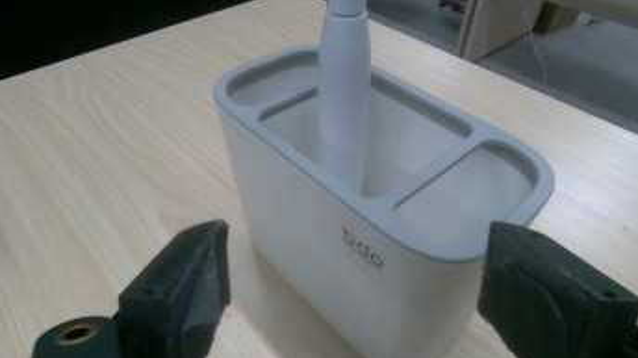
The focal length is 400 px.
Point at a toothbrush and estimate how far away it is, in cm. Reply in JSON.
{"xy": [344, 47], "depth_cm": 16.0}
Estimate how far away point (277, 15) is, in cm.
50.0
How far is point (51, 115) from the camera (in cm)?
36.2
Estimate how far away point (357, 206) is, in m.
0.138
